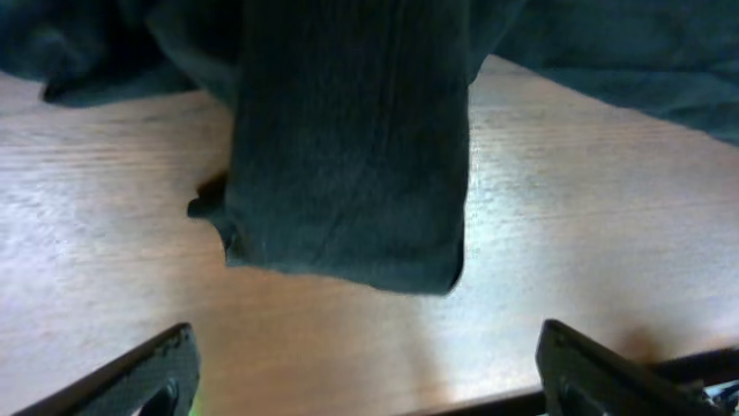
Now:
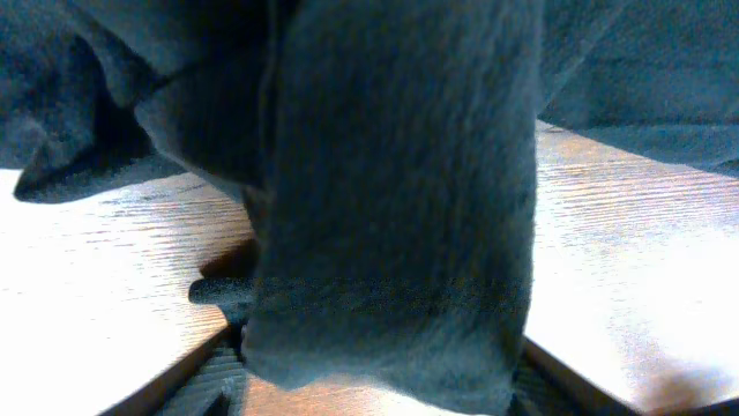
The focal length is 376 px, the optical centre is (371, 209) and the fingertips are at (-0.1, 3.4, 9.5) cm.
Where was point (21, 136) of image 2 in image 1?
[45, 48]
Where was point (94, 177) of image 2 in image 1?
[109, 84]
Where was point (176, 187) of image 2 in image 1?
[178, 109]
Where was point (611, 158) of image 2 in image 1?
[569, 103]
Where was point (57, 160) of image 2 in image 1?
[77, 67]
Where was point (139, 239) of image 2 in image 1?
[143, 159]
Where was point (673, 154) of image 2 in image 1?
[625, 99]
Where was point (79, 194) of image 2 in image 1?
[97, 99]
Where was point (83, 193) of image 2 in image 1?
[101, 99]
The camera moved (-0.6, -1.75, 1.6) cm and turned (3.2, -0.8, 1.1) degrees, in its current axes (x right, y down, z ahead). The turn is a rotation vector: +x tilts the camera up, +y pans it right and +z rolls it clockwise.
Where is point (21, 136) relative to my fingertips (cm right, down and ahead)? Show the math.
In image 1: (45, 48)
Lens distortion: small
Without the rotation = (45, 48) rotated by (-3.2, 0.8, -1.1) degrees = (58, 80)
Parallax in y = 80 - 136 = -56 px
Pixels from centre = 80 - 209 = -129 px
Depth = (focal length × move down - pixels from centre × move ahead) / parallax = (376 × (-1.75) - (-129) × 1.6) / (-56) = (-658 - (-206.4)) / (-56) = -451.6 / (-56) = 8.1 cm
Right of the camera = (x - centre x) × depth / focal length = (21 - 371) × 8.1 / 376 = -7.5 cm
Down from the camera = (y - centre y) × depth / focal length = (136 - 209) × 8.1 / 376 = -1.6 cm
Offset = (right, down, depth) - fingertips = (-7.5, -1.6, 8.1) - (-0.1, 3.4, 9.5) = (-7.4, -5.0, -1.4) cm
Between the fingers? no
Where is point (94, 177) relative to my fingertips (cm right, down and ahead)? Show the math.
In image 1: (109, 84)
Lens distortion: small
Without the rotation = (109, 84) rotated by (-3.2, 0.8, -1.1) degrees = (119, 113)
Parallax in y = 113 - 177 = -64 px
Pixels from centre = 113 - 209 = -96 px
Depth = (focal length × move down - pixels from centre × move ahead) / parallax = (376 × (-1.75) - (-96) × 1.6) / (-64) = (-658 - (-153.6)) / (-64) = -504.4 / (-64) = 7.9 cm
Right of the camera = (x - centre x) × depth / focal length = (94 - 371) × 7.9 / 376 = -5.8 cm
Down from the camera = (y - centre y) × depth / focal length = (177 - 209) × 7.9 / 376 = -0.7 cm
Offset = (right, down, depth) - fingertips = (-5.8, -0.7, 7.9) - (-0.1, 3.4, 9.5) = (-5.7, -4.1, -1.6) cm
Between the fingers? no
